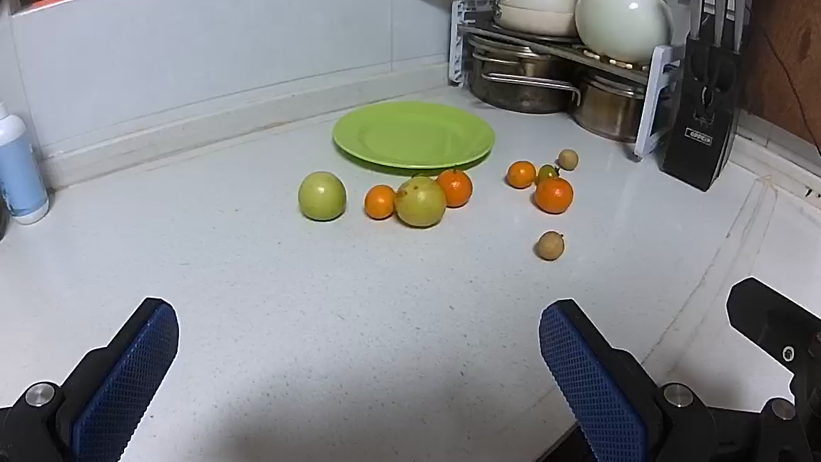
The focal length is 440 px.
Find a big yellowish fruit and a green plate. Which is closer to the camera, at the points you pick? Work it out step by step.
Big yellowish fruit: at (421, 203), depth ≈ 41.6 cm
Green plate: at (401, 135), depth ≈ 62.5 cm
Compare the depths: 41.6 < 62.5
Closer to the camera: big yellowish fruit
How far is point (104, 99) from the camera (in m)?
0.53
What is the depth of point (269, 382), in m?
0.28
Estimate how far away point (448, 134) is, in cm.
62.6
